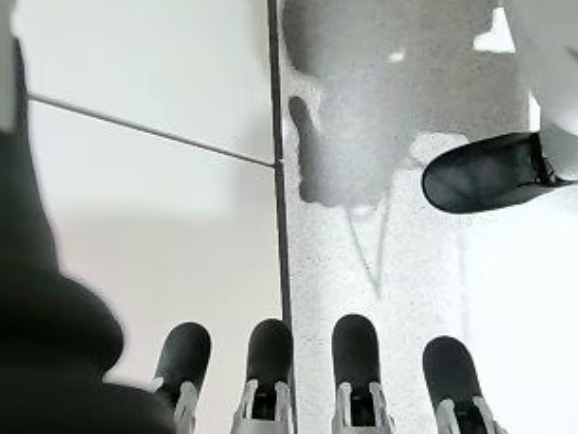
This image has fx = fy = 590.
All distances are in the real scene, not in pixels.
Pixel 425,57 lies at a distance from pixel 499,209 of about 16.3 cm.
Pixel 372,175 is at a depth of 58.6 cm.
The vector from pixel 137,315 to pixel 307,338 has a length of 30.3 cm.
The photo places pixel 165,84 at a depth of 36.0 cm.
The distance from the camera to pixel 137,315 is 31.6 cm.
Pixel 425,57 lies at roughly 58.2 cm from the camera.
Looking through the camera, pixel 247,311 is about 46.8 cm away.
